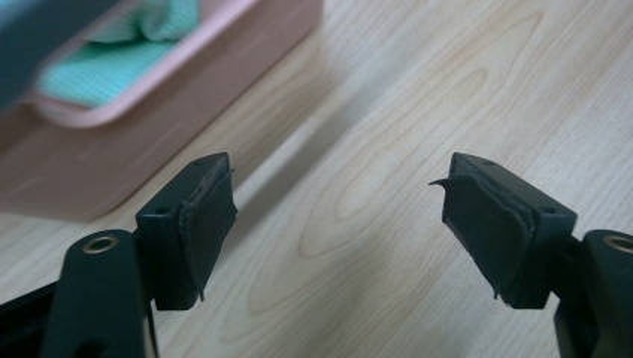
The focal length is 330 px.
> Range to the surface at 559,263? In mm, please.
Depth: 70 mm.
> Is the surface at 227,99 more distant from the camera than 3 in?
Yes
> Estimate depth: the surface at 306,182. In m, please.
That's 0.145 m.
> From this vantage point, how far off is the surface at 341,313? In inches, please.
5.0 in from the camera.
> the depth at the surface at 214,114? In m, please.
Roughly 0.149 m from the viewpoint.
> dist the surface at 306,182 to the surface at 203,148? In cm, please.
Roughly 5.1 cm in a straight line.
